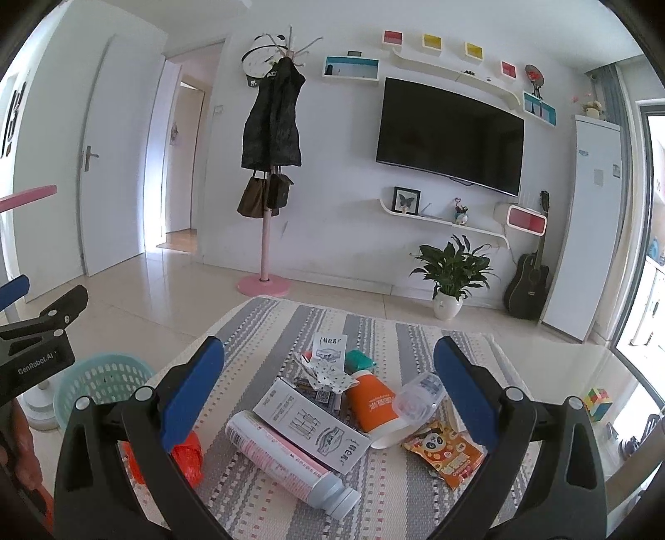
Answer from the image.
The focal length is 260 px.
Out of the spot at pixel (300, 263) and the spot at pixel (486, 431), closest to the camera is the spot at pixel (486, 431).
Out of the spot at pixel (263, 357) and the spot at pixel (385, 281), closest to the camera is the spot at pixel (263, 357).
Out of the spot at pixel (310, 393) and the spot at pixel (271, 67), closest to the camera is the spot at pixel (310, 393).
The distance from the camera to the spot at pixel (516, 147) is 1.31 metres.
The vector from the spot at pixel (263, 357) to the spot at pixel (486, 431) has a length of 0.43 metres.
